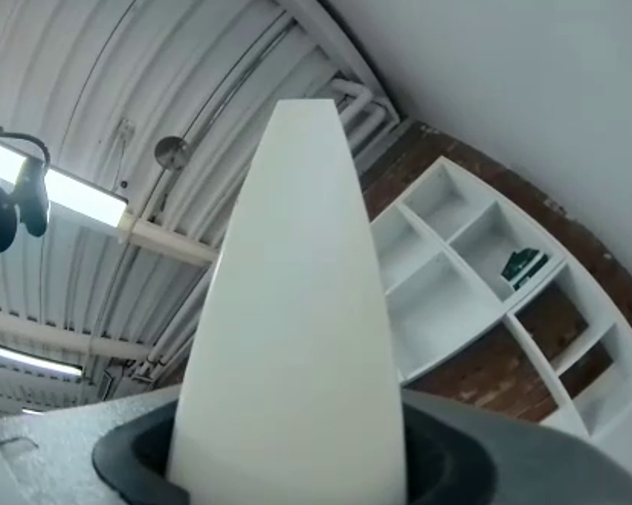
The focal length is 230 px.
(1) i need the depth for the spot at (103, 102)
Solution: 1.01 m
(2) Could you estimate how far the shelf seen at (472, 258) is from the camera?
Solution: 1.01 m
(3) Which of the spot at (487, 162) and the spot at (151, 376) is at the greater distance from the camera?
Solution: the spot at (151, 376)
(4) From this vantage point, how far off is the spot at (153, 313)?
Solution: 2.41 m
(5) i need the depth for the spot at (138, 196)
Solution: 1.52 m
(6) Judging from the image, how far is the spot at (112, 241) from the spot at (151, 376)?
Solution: 2.16 m
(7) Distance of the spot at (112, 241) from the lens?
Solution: 1.64 m
